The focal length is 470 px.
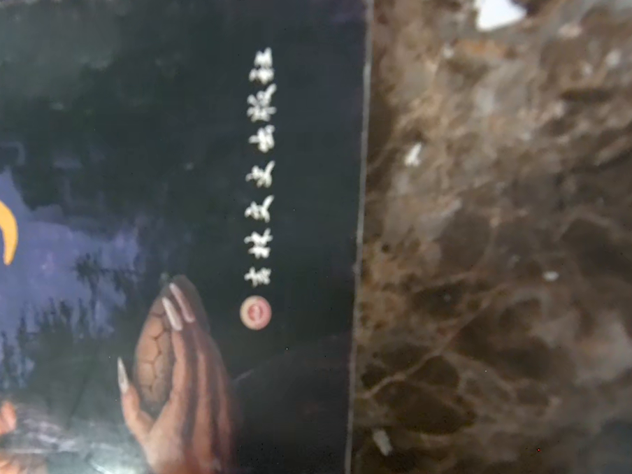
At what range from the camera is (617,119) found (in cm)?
9.0

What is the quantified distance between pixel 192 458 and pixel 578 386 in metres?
0.065

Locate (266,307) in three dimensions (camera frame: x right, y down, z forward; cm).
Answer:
(-0.8, 1.1, 7.6)

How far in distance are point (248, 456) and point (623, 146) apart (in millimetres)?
74

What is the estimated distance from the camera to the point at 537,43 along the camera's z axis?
93 millimetres

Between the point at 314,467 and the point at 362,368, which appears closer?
the point at 314,467

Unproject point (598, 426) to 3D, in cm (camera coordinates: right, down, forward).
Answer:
(4.5, 3.0, 8.7)

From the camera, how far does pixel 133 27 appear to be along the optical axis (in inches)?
3.17

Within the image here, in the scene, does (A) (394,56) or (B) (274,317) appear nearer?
(B) (274,317)

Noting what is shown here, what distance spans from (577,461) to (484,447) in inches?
0.53

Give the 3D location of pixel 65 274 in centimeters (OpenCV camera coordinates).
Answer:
(-4.5, 0.6, 7.8)

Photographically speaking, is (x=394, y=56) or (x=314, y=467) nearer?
(x=314, y=467)

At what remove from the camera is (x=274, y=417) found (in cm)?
7.4

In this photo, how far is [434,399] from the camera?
9.2cm

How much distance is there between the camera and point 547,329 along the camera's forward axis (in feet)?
0.294

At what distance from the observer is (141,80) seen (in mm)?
80

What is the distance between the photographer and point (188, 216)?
0.255 feet

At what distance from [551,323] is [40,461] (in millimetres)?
94

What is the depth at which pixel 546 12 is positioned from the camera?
0.306 feet

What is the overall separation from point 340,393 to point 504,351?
3.2 cm
